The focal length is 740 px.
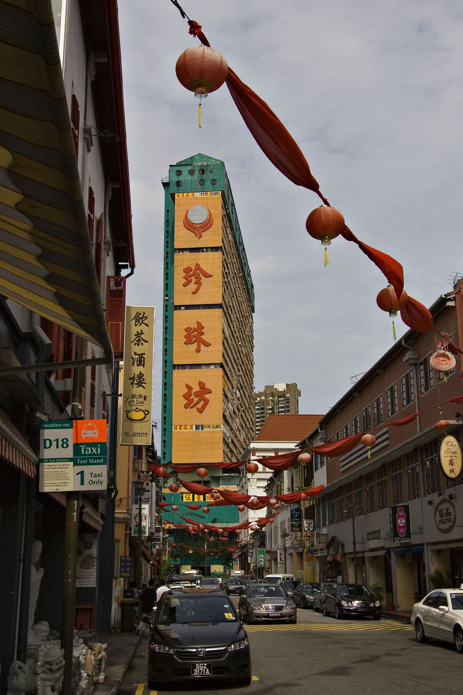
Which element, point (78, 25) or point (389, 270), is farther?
point (78, 25)

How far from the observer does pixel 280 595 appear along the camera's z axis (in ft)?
101

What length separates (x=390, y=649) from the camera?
19.0 meters

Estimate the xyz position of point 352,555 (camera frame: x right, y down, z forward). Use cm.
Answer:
(799, 1367, 4873)

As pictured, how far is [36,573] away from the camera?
12.6 meters

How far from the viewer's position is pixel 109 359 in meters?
5.11

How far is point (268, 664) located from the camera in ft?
51.9

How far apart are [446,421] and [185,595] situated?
17303mm

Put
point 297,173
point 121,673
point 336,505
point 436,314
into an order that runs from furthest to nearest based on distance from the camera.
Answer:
point 336,505, point 436,314, point 121,673, point 297,173

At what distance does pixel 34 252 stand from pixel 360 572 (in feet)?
154

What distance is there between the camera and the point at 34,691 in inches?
304

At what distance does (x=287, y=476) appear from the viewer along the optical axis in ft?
258

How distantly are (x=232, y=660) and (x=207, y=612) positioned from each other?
5.61 feet

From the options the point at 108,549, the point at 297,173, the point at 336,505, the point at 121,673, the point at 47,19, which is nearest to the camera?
the point at 47,19

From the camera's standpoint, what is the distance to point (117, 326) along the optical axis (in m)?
21.8

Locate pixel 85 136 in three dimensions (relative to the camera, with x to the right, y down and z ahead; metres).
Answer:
(-3.20, -4.61, 16.24)

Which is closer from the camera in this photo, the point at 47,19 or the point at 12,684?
the point at 47,19

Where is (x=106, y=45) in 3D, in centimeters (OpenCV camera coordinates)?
(-278, -669, 1649)

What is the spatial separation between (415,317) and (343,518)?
42.3 m

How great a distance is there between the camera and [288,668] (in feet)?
49.4

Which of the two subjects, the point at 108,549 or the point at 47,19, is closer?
the point at 47,19

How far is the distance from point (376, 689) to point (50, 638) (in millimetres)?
5357

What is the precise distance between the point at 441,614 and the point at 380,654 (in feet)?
7.47
